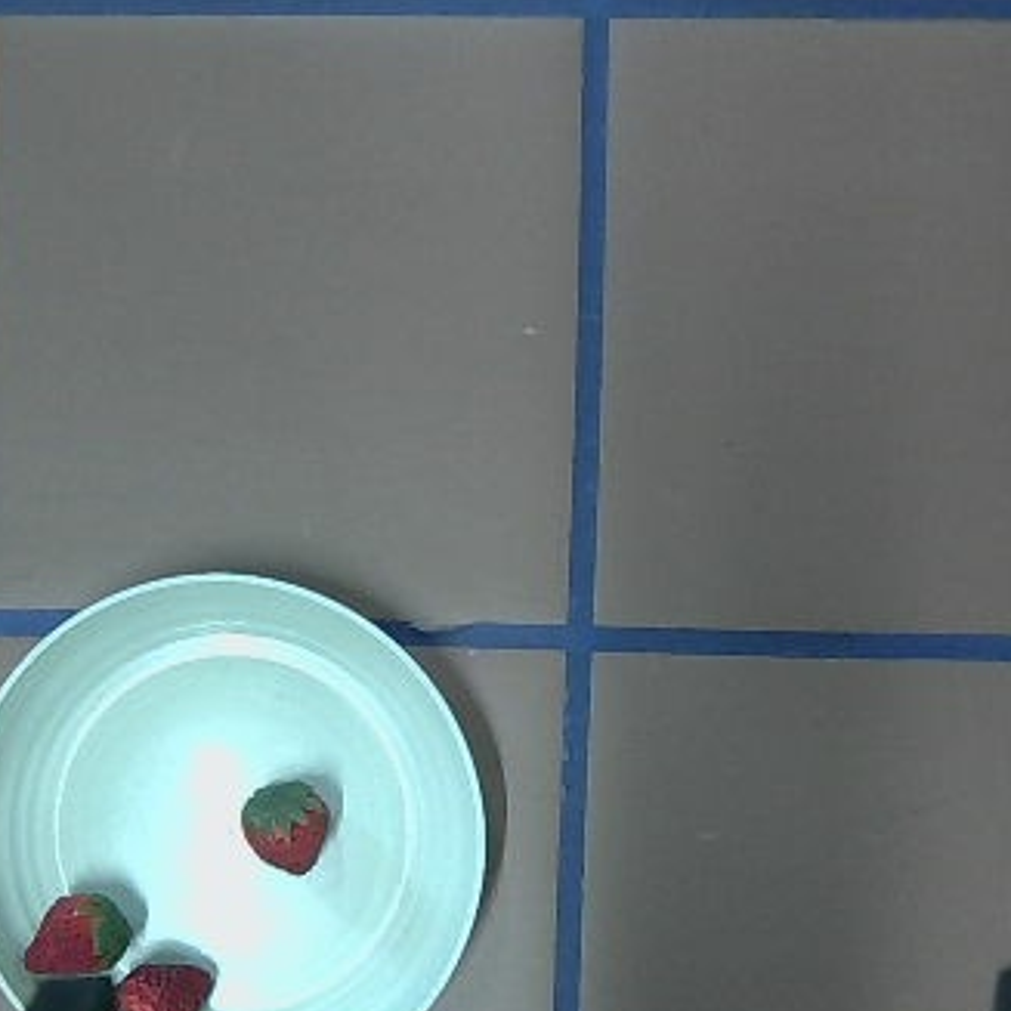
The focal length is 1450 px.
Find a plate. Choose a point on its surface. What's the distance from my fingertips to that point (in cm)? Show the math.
Where the fingertips would meet: at (552, 1006), depth ~ 15.9 cm
Plate: at (208, 678), depth ~ 54.3 cm
Ahead = object depth - fingertip depth = 54.3 - 15.9 = 38.4 cm
Right of the fingertips ~ -10.2 cm
Down from the fingertips ~ -3.0 cm
Straight-line distance = sqrt(ahead**2 + right**2 + down**2) = sqrt(38.4**2 + (-10.2)**2 + (-3.0)**2) = 39.8 cm
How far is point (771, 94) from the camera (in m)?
0.53
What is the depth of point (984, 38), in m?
0.52
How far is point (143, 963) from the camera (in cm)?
54.9
